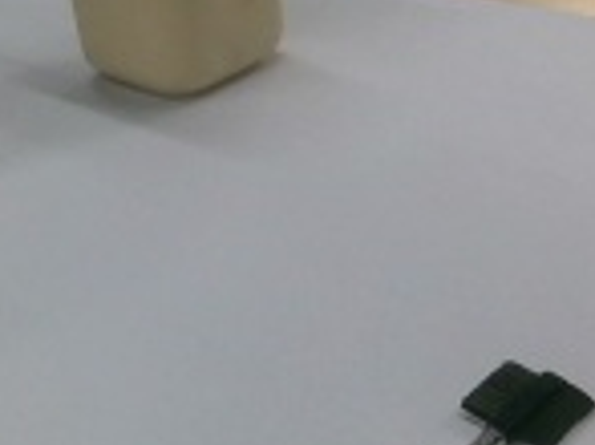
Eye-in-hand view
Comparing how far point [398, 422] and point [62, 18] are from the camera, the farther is point [62, 18].
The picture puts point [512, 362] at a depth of 24.9cm.
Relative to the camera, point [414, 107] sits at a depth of 39.4cm.
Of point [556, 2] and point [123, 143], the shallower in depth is point [123, 143].
